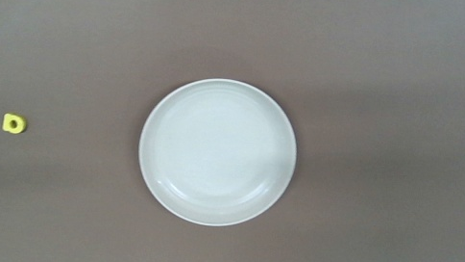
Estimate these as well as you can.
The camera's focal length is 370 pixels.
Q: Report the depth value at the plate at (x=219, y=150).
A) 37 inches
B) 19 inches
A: B)
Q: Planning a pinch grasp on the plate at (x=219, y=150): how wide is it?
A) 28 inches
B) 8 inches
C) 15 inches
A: B)
